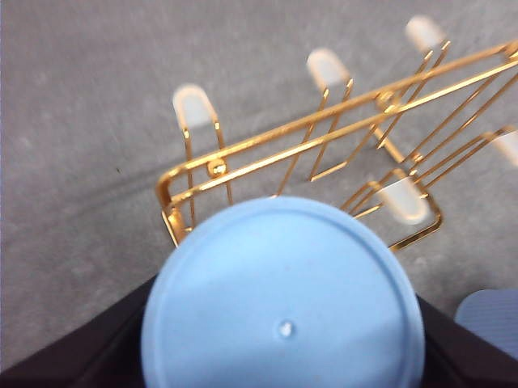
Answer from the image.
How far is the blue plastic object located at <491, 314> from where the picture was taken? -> 28.1 cm
